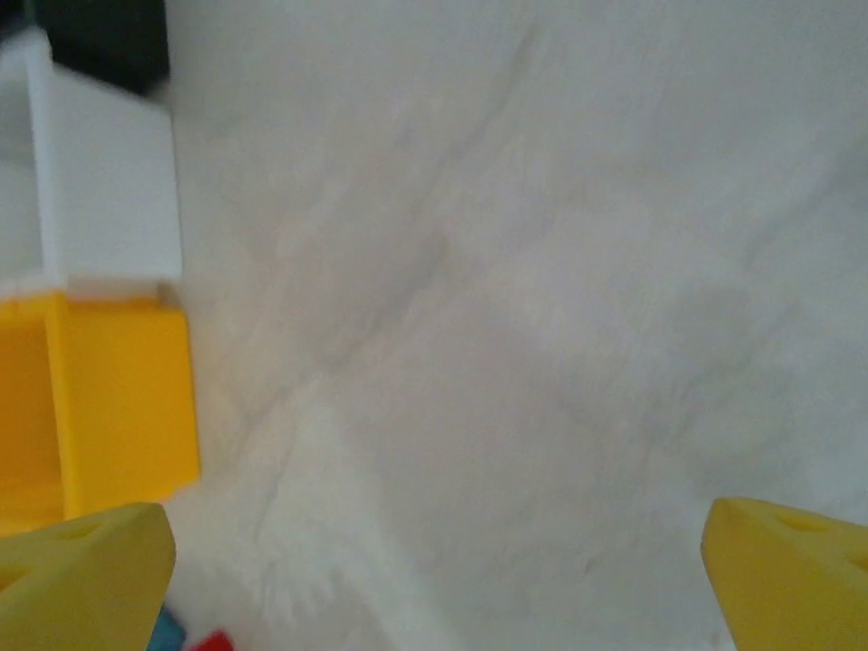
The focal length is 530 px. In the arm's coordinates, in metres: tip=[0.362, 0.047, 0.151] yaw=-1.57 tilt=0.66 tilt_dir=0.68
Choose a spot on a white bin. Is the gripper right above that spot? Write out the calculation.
White bin: at (102, 202)
Where the gripper would land: (583, 423)
Offset right in the image ≈ -0.230 m
Offset up in the image ≈ 0.109 m
Image right, in the arm's axes = (cos(yaw), sin(yaw)) = (cos(-1.57), sin(-1.57)) = (0.001, -1.000)
Image up, in the arm's axes = (-sin(yaw), cos(yaw)) = (1.000, 0.001)
Move = offset right × image right + offset up × image up = -0.230 × (0.001, -1.000) + 0.109 × (1.000, 0.001) = (0.109, 0.230) m
Goal = tip + move = (0.362, 0.047) + (0.109, 0.230) = (0.471, 0.277) m
Distance to move = √(0.109² + 0.230²) = 0.255 m
Lined up (within 0.02 m)? 0.255 ≥ 0.02, so no
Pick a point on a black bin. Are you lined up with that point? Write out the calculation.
Black bin: at (95, 34)
Where the gripper would land: (583, 423)
Offset right in the image ≈ -0.235 m
Offset up in the image ≈ 0.199 m
Image right, in the arm's axes = (cos(yaw), sin(yaw)) = (cos(-1.57), sin(-1.57)) = (0.001, -1.000)
Image up, in the arm's axes = (-sin(yaw), cos(yaw)) = (1.000, 0.001)
Move = offset right × image right + offset up × image up = -0.235 × (0.001, -1.000) + 0.199 × (1.000, 0.001) = (0.199, 0.235) m
Goal = tip + move = (0.362, 0.047) + (0.199, 0.235) = (0.561, 0.282) m
Distance to move = √(0.199² + 0.235²) = 0.308 m
Lined up (within 0.02 m)? 0.308 ≥ 0.02, so no
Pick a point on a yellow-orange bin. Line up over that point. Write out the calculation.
Yellow-orange bin: at (110, 407)
Where the gripper would land: (583, 423)
Offset right in the image ≈ -0.222 m
Offset up in the image ≈ 0.004 m
Image right, in the arm's axes = (cos(yaw), sin(yaw)) = (cos(-1.57), sin(-1.57)) = (0.001, -1.000)
Image up, in the arm's axes = (-sin(yaw), cos(yaw)) = (1.000, 0.001)
Move = offset right × image right + offset up × image up = -0.222 × (0.001, -1.000) + 0.004 × (1.000, 0.001) = (0.004, 0.222) m
Goal = tip + move = (0.362, 0.047) + (0.004, 0.222) = (0.366, 0.269) m
Distance to move = √(0.004² + 0.222²) = 0.222 m
Lined up already (within 0.02 m)? 0.222 ≥ 0.02, so no
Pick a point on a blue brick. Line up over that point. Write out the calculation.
Blue brick: at (167, 631)
Where the gripper would land: (583, 423)
Offset right in the image ≈ -0.238 m
Offset up in the image ≈ -0.132 m
Image right, in the arm's axes = (cos(yaw), sin(yaw)) = (cos(-1.57), sin(-1.57)) = (0.001, -1.000)
Image up, in the arm's axes = (-sin(yaw), cos(yaw)) = (1.000, 0.001)
Move = offset right × image right + offset up × image up = -0.238 × (0.001, -1.000) + (-0.132) × (1.000, 0.001) = (-0.132, 0.238) m
Goal = tip + move = (0.362, 0.047) + (-0.132, 0.238) = (0.230, 0.285) m
Distance to move = √((-0.132)² + 0.238²) = 0.272 m
Lined up already (within 0.02 m)? 0.272 ≥ 0.02, so no
